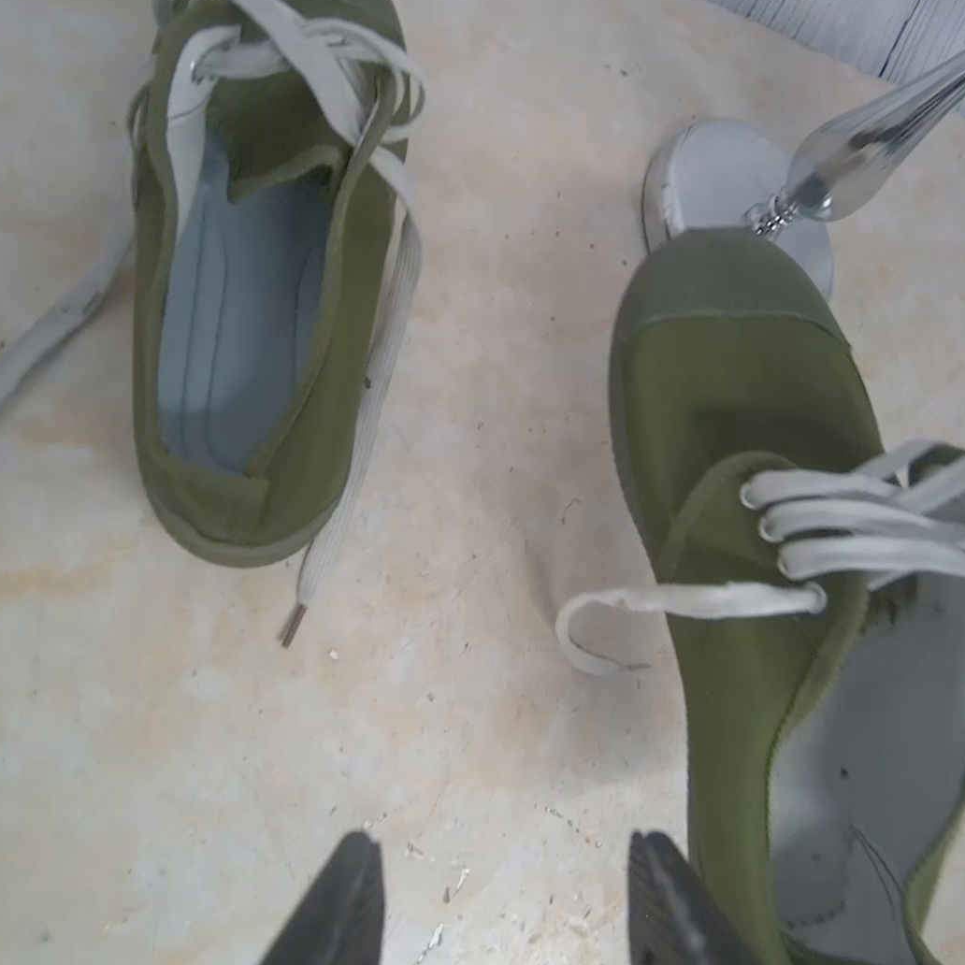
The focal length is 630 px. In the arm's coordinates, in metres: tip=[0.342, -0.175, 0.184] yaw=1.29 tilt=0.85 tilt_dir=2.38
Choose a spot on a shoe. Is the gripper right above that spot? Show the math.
Shoe: at (276, 108)
Going straight down, the gripper lands at: (278, 739)
Offset right in the picture ≈ -0.029 m
Offset up in the picture ≈ 0.199 m
Picture right, in the arm's axes = (cos(yaw), sin(yaw)) = (cos(1.29), sin(1.29)) = (0.277, 0.961)
Picture up, in the arm's axes = (-sin(yaw), cos(yaw)) = (-0.961, 0.277)
Move = offset right × picture right + offset up × picture up = -0.029 × (0.277, 0.961) + 0.199 × (-0.961, 0.277) = (-0.199, 0.027) m
Goal = tip + move = (0.342, -0.175) + (-0.199, 0.027) = (0.143, -0.148) m
Length of the move = √((-0.199)² + 0.027²) = 0.201 m
Lined up (within 0.02 m)? 0.201 ≥ 0.02, so no
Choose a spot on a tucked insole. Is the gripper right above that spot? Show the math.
Tucked insole: at (245, 280)
Going straight down, the gripper lands at: (278, 739)
Offset right in the picture ≈ -0.032 m
Offset up in the picture ≈ 0.148 m
Picture right, in the arm's axes = (cos(yaw), sin(yaw)) = (cos(1.29), sin(1.29)) = (0.277, 0.961)
Picture up, in the arm's axes = (-sin(yaw), cos(yaw)) = (-0.961, 0.277)
Move = offset right × picture right + offset up × picture up = -0.032 × (0.277, 0.961) + 0.148 × (-0.961, 0.277) = (-0.151, 0.010) m
Goal = tip + move = (0.342, -0.175) + (-0.151, 0.010) = (0.191, -0.165) m
Length of the move = √((-0.151)² + 0.010²) = 0.151 m
Lined up (within 0.02 m)? 0.151 ≥ 0.02, so no
